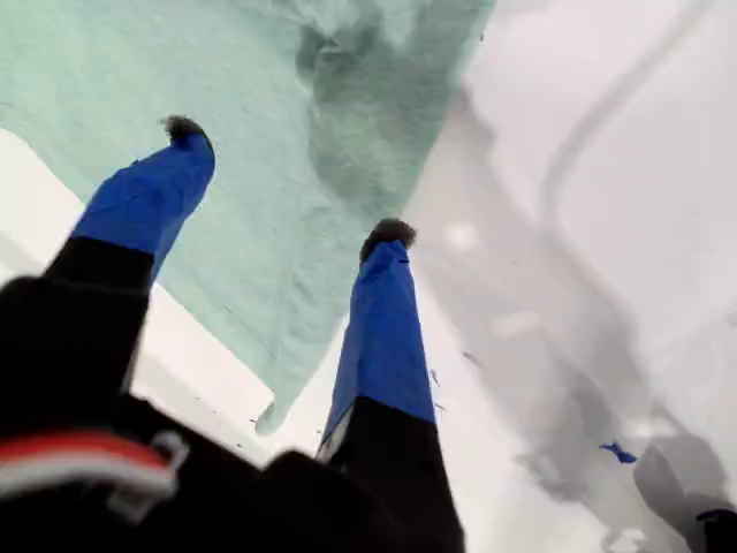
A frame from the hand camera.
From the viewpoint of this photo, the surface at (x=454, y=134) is 0.187 m away.
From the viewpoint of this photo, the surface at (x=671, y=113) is 0.163 m away.
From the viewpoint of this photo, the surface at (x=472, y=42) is 0.172 m away.
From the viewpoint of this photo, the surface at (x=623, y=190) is 0.176 m away.
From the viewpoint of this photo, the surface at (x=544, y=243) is 0.193 m away.
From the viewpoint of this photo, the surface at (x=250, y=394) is 0.309 m away.
